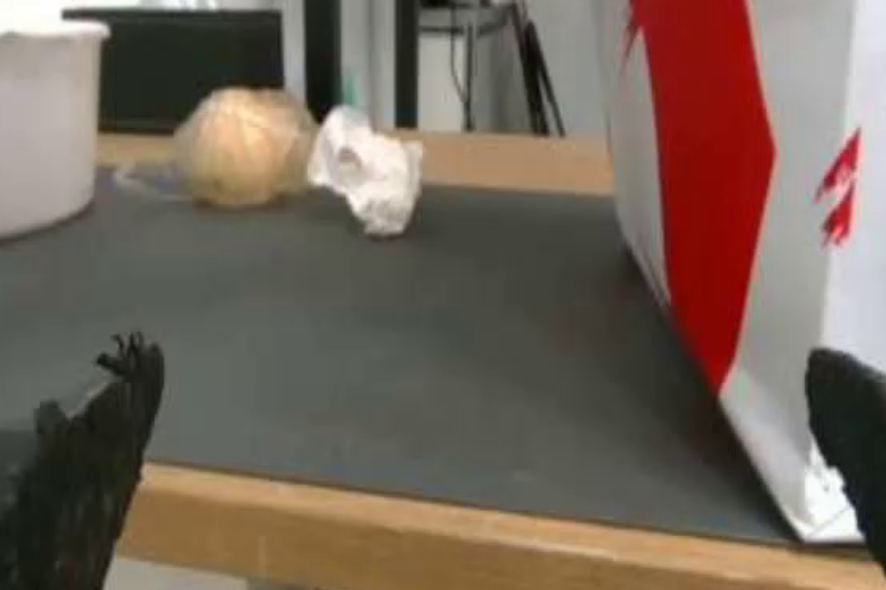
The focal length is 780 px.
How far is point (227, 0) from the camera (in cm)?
96.2
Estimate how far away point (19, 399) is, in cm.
30.7
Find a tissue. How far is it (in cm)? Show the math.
Position in the image: (368, 168)
Edge pixels: (314, 144), (416, 203)
Size in the image = √((416 - 314)² + (203 - 144)²) = 118 px
Actual size ≈ 7.5 cm
Depth = focal length · actual size / size in the image = 780 · 7.5 / 118 = 49.6 cm
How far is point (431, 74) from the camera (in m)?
2.133
